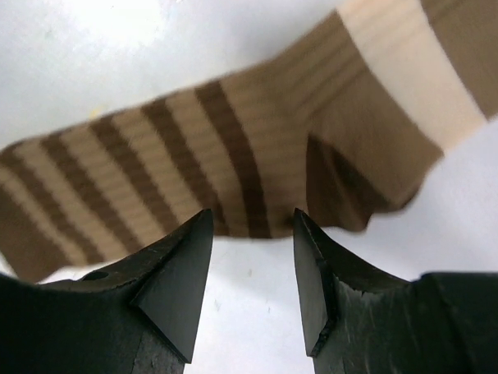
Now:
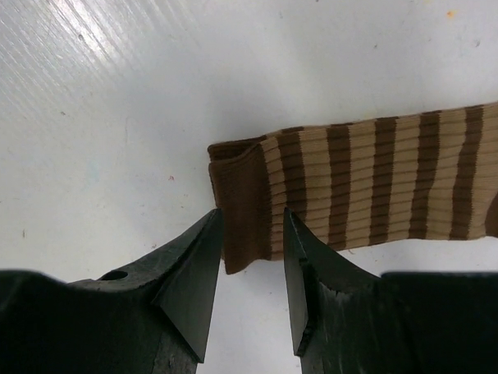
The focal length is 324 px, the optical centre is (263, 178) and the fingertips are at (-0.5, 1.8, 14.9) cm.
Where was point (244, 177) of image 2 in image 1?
out of view
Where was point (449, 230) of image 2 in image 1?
[247, 230]
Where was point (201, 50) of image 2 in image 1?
out of view
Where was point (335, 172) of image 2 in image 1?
[74, 183]
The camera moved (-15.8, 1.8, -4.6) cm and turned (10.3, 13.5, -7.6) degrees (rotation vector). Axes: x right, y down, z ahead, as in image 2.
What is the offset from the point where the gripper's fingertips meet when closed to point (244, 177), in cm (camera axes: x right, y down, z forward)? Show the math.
In image 1: out of view, so can't triangulate
Estimated depth ≈ 15.9 cm
Right of the camera = (x − centre x) × depth / focal length = (244 − 263) × 15.9 / 324 = -0.9 cm
Down from the camera = (y − centre y) × depth / focal length = (177 − 178) × 15.9 / 324 = 0.0 cm
From the fingertips = (right, down, depth) − fingertips = (-0.9, 0.0, 15.9) − (-0.5, 1.8, 14.9) = (-0.4, -1.8, 1.0) cm
Between the fingers? no
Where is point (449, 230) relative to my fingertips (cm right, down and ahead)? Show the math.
In image 1: (247, 230)
Lens distortion: small
Corrected for the turn = (247, 230) rotated by (-10.3, -13.5, 7.6) degrees = (154, 288)
Parallax in x = 154 − 449 = -295 px
Pixels from centre = 154 − 263 = -109 px
Depth = (focal length × move right − pixels from centre × move ahead) / parallax = (324 × (-15.8) − (-109) × (-4.6)) / (-295) = (-5119.2 − 501.4) / (-295) = -5620.6 / (-295) = 19.1 cm
Right of the camera = (x − centre x) × depth / focal length = (449 − 263) × 19.1 / 324 = 11.0 cm
Down from the camera = (y − centre y) × depth / focal length = (230 − 178) × 19.1 / 324 = 3.1 cm
From the fingertips = (right, down, depth) − fingertips = (11.0, 3.1, 19.1) − (-0.5, 1.8, 14.9) = (11.5, 1.3, 4.2) cm
Between the fingers? no
